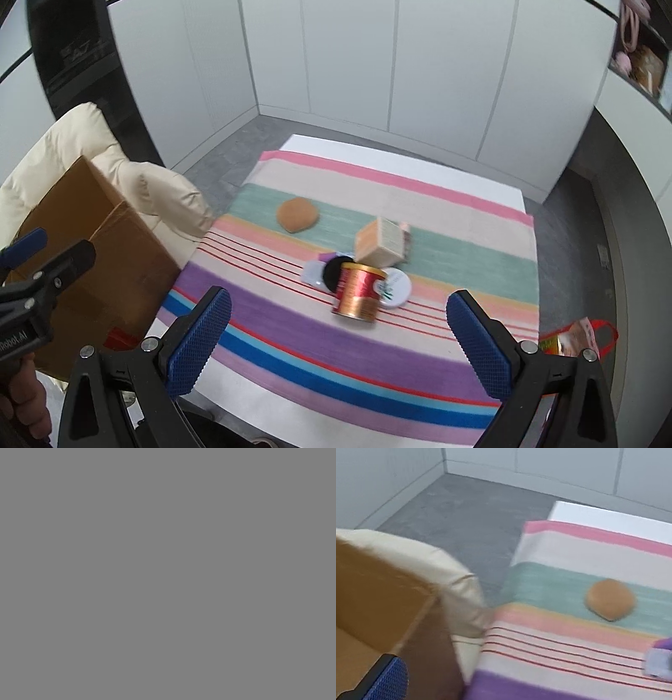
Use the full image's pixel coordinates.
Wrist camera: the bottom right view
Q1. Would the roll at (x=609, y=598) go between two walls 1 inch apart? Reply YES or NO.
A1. NO

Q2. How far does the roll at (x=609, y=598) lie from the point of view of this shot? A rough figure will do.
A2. ~17 inches

